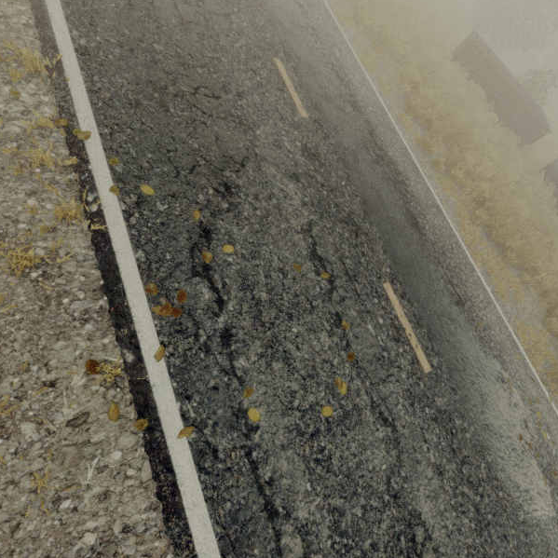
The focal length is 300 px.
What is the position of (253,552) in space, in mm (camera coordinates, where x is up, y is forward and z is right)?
(-2434, 2669, -220)

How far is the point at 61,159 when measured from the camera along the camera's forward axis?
11.0 feet

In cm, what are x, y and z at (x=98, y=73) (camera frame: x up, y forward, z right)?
(265, 388, -232)

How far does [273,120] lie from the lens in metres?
5.15

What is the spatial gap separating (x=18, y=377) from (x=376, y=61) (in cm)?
1197

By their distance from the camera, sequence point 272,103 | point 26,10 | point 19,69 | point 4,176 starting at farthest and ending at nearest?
point 272,103, point 26,10, point 19,69, point 4,176

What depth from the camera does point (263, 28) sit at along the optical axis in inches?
244

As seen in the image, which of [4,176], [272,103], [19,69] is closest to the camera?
[4,176]

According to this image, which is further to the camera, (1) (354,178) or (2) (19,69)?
(1) (354,178)

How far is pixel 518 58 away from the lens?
26994mm

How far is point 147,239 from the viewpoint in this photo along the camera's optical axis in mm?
3332

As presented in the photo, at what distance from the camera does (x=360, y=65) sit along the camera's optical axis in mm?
8398

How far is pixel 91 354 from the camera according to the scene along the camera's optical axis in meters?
2.80

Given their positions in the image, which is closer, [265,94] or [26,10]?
[26,10]

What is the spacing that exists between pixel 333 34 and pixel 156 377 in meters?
9.74

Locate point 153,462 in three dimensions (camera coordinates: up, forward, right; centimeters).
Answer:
(-162, 267, -111)

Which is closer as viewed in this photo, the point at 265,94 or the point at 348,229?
the point at 348,229

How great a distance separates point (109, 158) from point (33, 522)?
135 inches

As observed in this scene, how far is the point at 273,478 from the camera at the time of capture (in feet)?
9.72

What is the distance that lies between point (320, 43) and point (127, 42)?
17.0 ft

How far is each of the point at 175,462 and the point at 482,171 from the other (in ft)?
39.7

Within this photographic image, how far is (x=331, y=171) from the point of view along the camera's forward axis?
537cm

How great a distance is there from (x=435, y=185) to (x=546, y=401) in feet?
18.5
